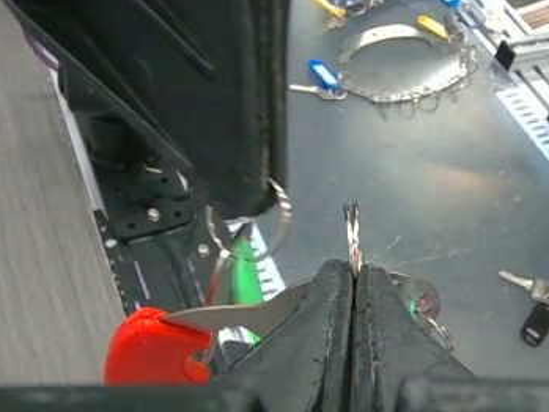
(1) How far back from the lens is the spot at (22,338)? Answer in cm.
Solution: It's roughly 53.9 centimetres from the lens.
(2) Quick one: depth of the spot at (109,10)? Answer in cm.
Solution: Close to 17.1 centimetres.
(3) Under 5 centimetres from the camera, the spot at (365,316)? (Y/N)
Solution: N
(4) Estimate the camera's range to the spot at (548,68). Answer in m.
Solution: The spot at (548,68) sits about 0.815 metres away.
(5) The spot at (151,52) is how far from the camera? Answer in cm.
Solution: 16.9 centimetres.
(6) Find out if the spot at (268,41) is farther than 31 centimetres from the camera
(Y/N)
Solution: N
